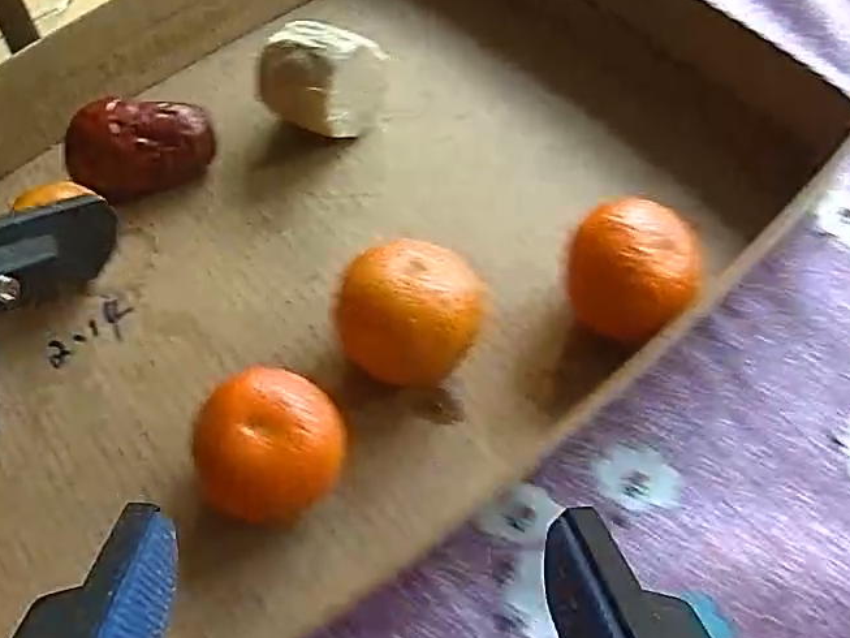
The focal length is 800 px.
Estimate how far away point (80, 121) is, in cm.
23.1
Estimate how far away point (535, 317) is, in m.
0.205
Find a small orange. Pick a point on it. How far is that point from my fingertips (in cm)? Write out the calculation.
Where the fingertips would meet: at (362, 533), depth ≈ 12.9 cm
Small orange: at (271, 434), depth ≈ 16.8 cm
Ahead = object depth - fingertip depth = 16.8 - 12.9 = 3.9 cm
Right of the fingertips ≈ -1.9 cm
Down from the fingertips ≈ -1.1 cm
Total distance = sqrt(ahead^2 + right^2 + down^2) = sqrt(3.9^2 + (-1.9)^2 + (-1.1)^2) = 4.5 cm
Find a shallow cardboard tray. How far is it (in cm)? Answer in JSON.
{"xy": [560, 81], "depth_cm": 25.7}
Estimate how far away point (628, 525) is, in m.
0.173
